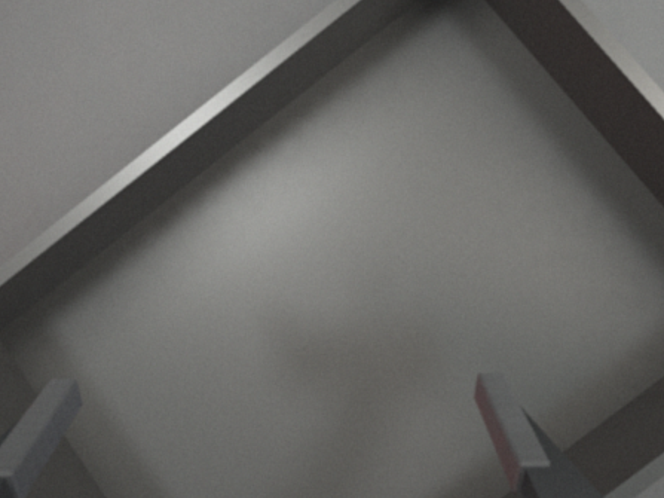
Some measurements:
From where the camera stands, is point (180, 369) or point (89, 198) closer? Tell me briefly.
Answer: point (89, 198)
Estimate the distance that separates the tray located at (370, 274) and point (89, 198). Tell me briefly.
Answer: 11.9 centimetres or so.
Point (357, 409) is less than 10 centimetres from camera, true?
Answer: No.
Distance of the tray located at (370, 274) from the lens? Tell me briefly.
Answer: About 22.0 centimetres from the camera.
